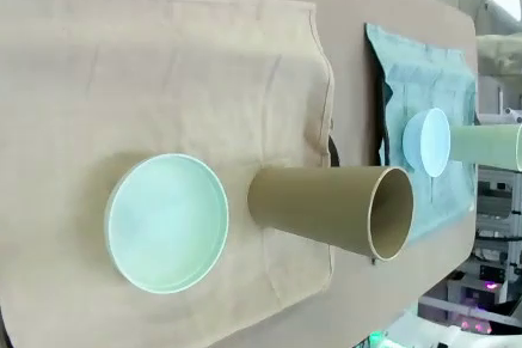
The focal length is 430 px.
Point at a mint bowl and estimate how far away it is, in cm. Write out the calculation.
Position in the image: (167, 223)
Edges: (166, 154), (166, 293)
Span in pixels = 293 − 154 = 139 px
Physical span ≈ 11.9 cm
Distance = focal length × physical span ÷ span in pixels = 430 × 11.9 ÷ 139 = 36.8 cm
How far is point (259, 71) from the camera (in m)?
0.453
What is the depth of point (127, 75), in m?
0.334
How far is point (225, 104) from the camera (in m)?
0.429
